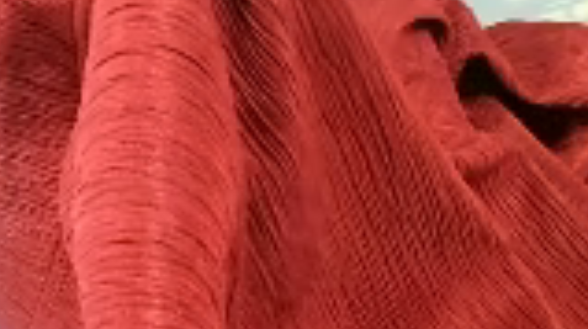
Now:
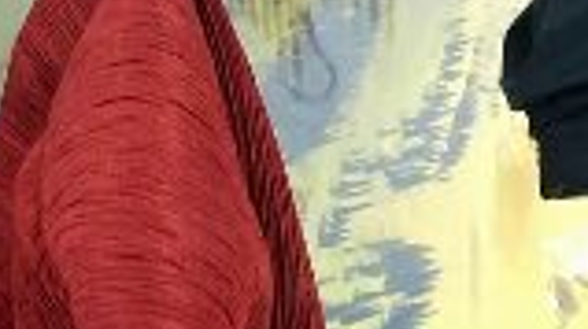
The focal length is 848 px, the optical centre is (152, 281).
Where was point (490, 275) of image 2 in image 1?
out of view
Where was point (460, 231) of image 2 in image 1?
out of view
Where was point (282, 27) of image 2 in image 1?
out of view
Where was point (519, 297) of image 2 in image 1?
out of view
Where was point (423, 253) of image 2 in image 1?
out of view
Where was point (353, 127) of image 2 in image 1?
out of view
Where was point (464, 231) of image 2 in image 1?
out of view
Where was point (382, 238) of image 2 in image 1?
out of view
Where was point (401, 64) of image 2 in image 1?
out of view
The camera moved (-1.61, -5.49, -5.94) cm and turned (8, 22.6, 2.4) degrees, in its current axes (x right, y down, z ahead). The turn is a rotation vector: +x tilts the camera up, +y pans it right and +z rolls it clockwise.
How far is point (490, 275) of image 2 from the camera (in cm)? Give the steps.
In image 1: out of view, so can't triangulate
Estimated depth ≈ 56.3 cm
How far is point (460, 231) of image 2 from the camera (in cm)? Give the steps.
In image 1: out of view, so can't triangulate
Estimated depth ≈ 60.1 cm
